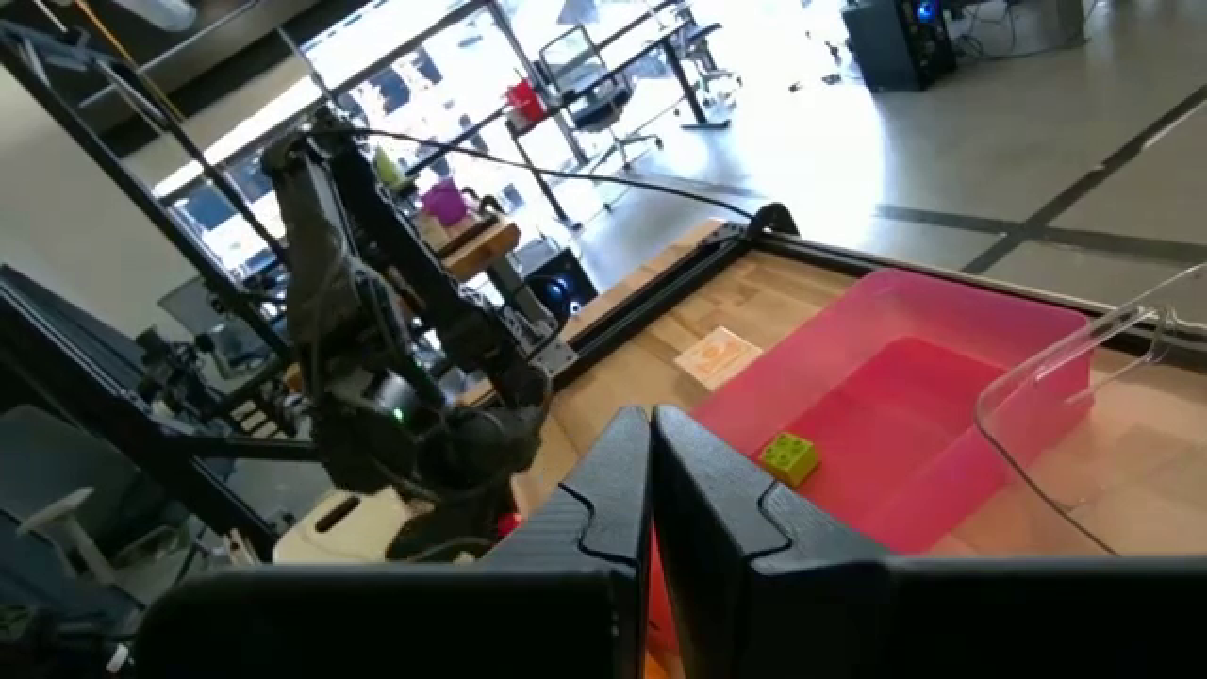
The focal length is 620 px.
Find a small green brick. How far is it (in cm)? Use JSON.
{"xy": [789, 459], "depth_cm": 47.5}
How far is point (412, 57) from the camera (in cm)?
398.8
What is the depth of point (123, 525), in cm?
223.4
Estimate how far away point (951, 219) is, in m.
2.314
